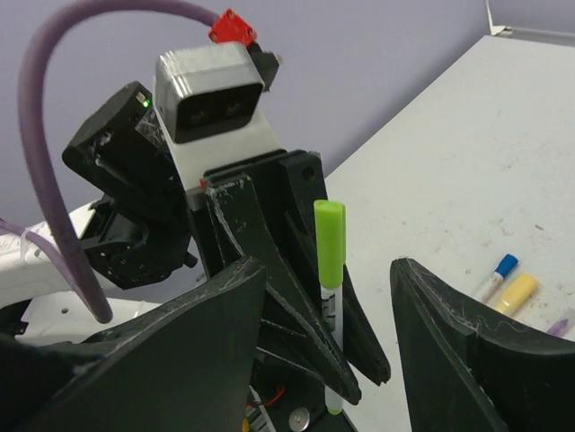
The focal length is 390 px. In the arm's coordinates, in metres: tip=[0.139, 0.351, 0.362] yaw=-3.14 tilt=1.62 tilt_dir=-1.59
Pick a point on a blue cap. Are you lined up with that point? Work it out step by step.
Blue cap: pixel (507, 265)
Going straight down, the gripper lands: below the picture
Error right in the picture ≈ 0.072 m
Error up in the picture ≈ 0.200 m
Picture right, in the arm's axes = (cos(yaw), sin(yaw)) = (cos(-3.14), sin(-3.14)) = (-1.000, -0.002)
Picture up, in the arm's axes = (-sin(yaw), cos(yaw)) = (0.002, -1.000)
Move = error right × picture right + error up × picture up = 0.072 × (-1.000, -0.002) + 0.200 × (0.002, -1.000) = (-0.072, -0.200) m
Target = tip + move = (0.139, 0.351) + (-0.072, -0.200) = (0.067, 0.151) m
Distance to move = √((-0.072)² + (-0.200)²) = 0.213 m
Lined up (within 0.02 m)? 0.213 ≥ 0.02, so no
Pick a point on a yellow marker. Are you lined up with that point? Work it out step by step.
Yellow marker: pixel (518, 292)
Going straight down, the gripper lands: below the picture
Error right in the picture ≈ 0.073 m
Error up in the picture ≈ 0.158 m
Picture right, in the arm's axes = (cos(yaw), sin(yaw)) = (cos(-3.14), sin(-3.14)) = (-1.000, -0.002)
Picture up, in the arm's axes = (-sin(yaw), cos(yaw)) = (0.002, -1.000)
Move = error right × picture right + error up × picture up = 0.073 × (-1.000, -0.002) + 0.158 × (0.002, -1.000) = (-0.073, -0.158) m
Target = tip + move = (0.139, 0.351) + (-0.073, -0.158) = (0.066, 0.193) m
Distance to move = √((-0.073)² + (-0.158)²) = 0.174 m
Lined up (within 0.02 m)? 0.174 ≥ 0.02, so no
